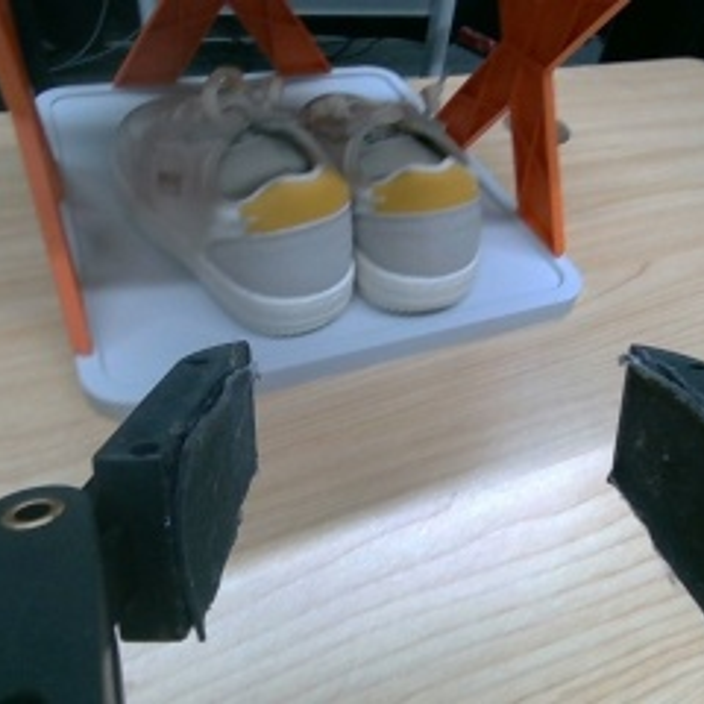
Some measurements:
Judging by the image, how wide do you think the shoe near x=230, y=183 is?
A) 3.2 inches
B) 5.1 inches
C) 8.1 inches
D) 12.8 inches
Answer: A) 3.2 inches
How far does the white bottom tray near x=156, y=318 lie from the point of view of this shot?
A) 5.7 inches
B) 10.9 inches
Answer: B) 10.9 inches
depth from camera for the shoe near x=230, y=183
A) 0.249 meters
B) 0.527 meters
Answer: A) 0.249 meters
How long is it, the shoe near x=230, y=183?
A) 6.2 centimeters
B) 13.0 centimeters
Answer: B) 13.0 centimeters
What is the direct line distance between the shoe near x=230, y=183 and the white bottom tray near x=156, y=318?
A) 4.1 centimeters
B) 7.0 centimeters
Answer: B) 7.0 centimeters
